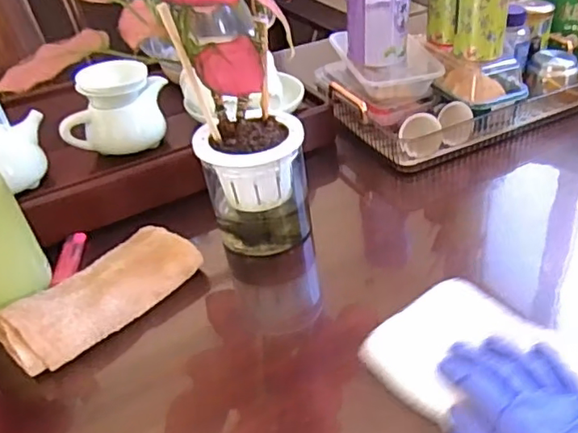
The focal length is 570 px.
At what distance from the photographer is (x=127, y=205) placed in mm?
693

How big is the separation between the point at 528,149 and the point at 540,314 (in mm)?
1562

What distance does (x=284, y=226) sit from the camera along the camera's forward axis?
2.018ft

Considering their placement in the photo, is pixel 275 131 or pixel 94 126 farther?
pixel 94 126

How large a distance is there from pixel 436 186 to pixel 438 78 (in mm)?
157

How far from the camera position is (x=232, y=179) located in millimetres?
573

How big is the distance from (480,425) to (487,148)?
45.0 cm

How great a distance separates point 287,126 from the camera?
0.584 metres

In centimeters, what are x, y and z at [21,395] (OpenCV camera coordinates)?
(-26.3, 18.2, 62.7)

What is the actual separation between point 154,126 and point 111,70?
0.240 feet

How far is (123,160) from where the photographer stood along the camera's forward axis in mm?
727

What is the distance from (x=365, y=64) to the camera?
74.3 cm

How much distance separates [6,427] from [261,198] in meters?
0.353

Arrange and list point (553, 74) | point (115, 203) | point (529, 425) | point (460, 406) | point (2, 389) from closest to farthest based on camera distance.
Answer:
point (529, 425), point (460, 406), point (2, 389), point (115, 203), point (553, 74)

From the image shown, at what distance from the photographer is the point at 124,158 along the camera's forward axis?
2.393ft

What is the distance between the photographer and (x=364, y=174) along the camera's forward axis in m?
0.788

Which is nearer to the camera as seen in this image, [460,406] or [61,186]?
[460,406]

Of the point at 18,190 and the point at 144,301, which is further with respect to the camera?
the point at 18,190

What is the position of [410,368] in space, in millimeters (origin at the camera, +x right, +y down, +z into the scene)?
(99, 122, 439)

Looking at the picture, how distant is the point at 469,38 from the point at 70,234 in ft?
1.718

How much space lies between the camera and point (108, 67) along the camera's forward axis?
26.62 inches

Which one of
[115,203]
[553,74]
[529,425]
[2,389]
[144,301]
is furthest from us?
[553,74]

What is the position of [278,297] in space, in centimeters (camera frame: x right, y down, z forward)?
(-0.8, 9.2, 65.5)
